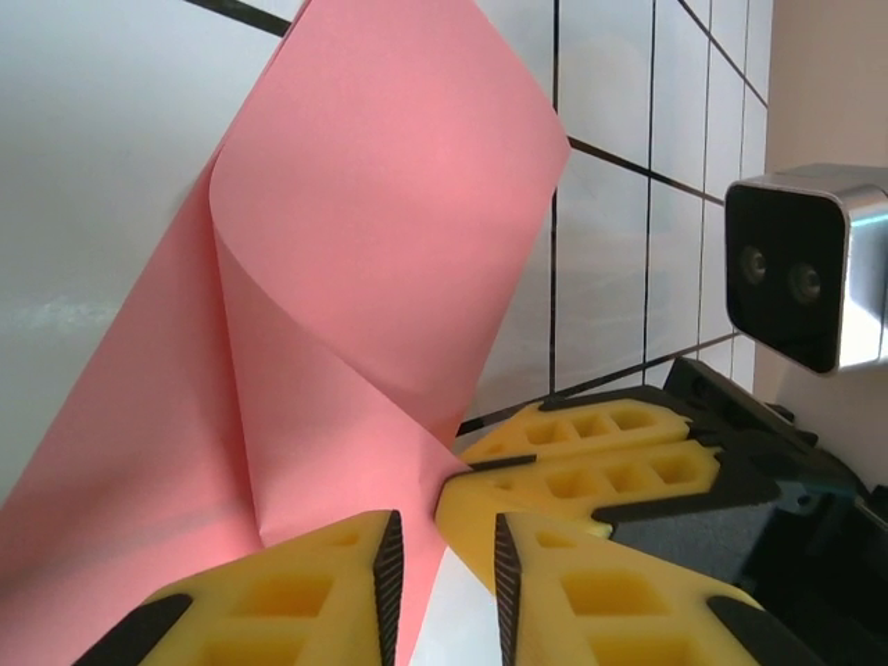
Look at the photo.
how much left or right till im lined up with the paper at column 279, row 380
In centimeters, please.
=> Measured sideways from the fingers, the position of the paper at column 279, row 380 is 3.7 centimeters left.
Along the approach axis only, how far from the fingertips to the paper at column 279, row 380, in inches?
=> The along-axis distance from the fingertips to the paper at column 279, row 380 works out to 1.3 inches.
